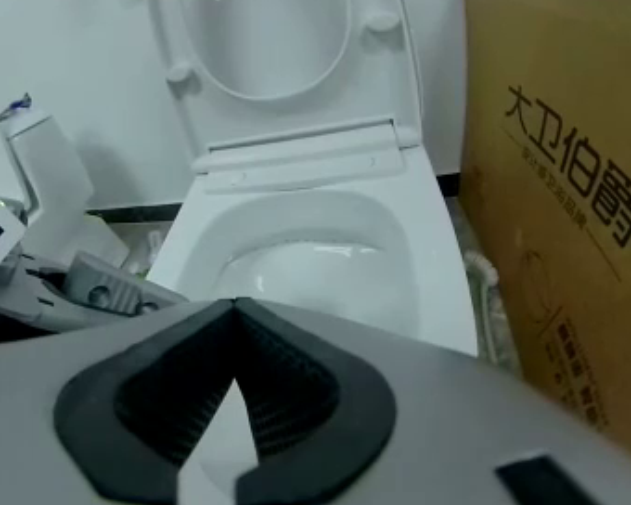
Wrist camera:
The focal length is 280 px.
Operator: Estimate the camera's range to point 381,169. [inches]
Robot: 14.8 inches
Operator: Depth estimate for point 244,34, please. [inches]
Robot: 13.1 inches
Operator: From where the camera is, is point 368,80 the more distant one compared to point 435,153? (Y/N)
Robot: N
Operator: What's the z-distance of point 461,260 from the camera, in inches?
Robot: 11.1 inches
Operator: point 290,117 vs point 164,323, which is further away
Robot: Point 290,117
